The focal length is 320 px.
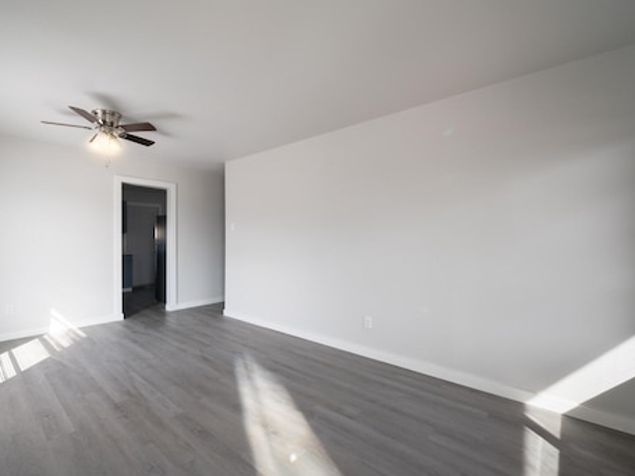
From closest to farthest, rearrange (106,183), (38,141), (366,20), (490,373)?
(366,20)
(490,373)
(38,141)
(106,183)

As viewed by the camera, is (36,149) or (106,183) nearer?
(36,149)

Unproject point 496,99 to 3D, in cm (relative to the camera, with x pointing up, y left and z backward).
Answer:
(113, -140, -278)

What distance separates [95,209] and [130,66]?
9.55ft

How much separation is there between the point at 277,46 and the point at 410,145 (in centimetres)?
168

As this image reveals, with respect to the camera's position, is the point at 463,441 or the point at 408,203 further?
the point at 408,203

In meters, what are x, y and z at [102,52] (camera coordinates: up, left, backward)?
(1.24, 1.45, -1.88)

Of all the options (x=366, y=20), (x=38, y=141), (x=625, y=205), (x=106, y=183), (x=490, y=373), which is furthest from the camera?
(x=106, y=183)

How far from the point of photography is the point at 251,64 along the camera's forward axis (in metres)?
2.21

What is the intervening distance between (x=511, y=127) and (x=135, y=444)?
349 centimetres

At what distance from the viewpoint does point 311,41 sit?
2002 mm

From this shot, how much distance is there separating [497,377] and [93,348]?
156 inches

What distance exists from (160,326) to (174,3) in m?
3.96

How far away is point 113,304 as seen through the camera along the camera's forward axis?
14.3 ft

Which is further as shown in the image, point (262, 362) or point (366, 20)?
point (262, 362)

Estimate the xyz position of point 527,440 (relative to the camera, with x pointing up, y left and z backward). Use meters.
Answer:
(-1.25, -1.26, -2.24)

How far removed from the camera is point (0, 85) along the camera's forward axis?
2.16 meters

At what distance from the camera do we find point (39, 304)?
362cm

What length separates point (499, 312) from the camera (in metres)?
2.82

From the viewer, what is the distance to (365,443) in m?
2.06

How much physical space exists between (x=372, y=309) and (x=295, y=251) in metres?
1.24

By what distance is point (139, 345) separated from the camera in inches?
136

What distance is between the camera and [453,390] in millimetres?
2864
